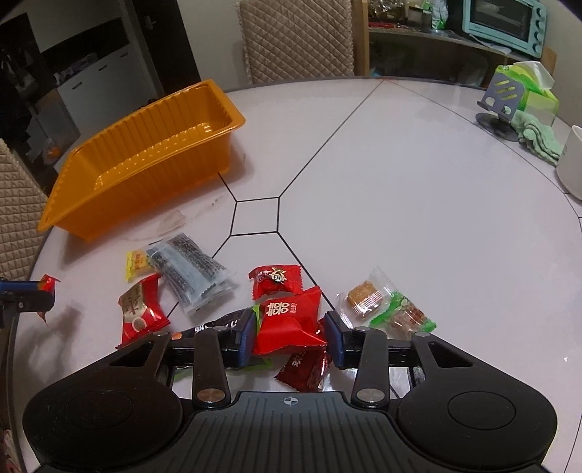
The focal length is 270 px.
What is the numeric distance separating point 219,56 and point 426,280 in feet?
4.568

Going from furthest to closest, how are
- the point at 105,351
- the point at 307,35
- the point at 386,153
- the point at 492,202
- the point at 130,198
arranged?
the point at 307,35
the point at 386,153
the point at 130,198
the point at 492,202
the point at 105,351

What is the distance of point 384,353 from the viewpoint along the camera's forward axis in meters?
0.077

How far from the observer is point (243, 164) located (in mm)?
317

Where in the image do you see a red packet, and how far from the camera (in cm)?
(291,324), 13.5 cm

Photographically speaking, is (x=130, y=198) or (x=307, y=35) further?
(x=307, y=35)

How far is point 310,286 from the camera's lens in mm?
212

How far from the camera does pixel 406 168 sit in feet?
0.915

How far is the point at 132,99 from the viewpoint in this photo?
213.5 centimetres

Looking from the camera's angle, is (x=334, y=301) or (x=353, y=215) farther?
(x=353, y=215)

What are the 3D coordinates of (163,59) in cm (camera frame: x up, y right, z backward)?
(210.2, -139.5, -218.5)

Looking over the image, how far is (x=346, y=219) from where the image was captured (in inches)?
9.70

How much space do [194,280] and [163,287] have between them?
56mm

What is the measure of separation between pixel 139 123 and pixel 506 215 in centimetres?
52.2

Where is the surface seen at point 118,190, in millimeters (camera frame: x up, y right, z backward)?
(65, -184, -244)

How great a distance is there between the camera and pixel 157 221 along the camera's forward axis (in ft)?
0.923

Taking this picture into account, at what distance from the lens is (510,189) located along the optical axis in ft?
0.800

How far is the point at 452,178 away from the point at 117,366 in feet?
1.076
